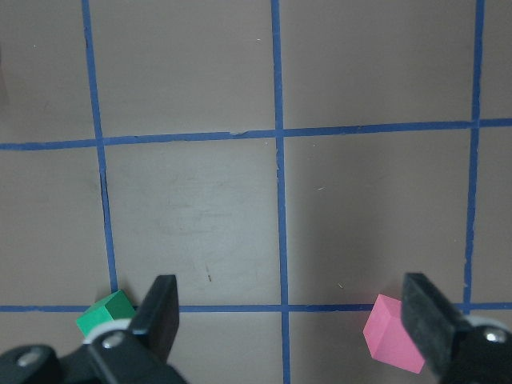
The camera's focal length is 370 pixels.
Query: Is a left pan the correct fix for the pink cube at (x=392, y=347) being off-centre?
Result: No.
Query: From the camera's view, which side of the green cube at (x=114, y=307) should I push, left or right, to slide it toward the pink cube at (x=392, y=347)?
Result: Left.
